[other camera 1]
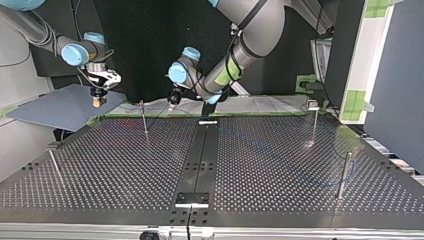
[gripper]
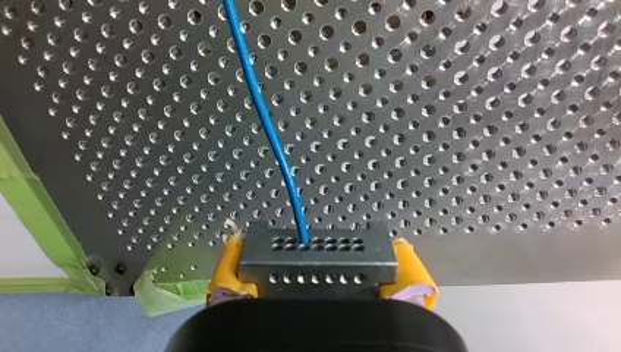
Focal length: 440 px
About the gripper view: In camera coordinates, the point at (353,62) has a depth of 28.1 cm.
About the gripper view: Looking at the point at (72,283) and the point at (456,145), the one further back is the point at (72,283).
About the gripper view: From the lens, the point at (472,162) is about 31.7 cm away.
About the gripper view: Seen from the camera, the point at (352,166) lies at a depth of 33.2 cm.
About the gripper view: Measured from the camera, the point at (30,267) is 45.3 cm away.
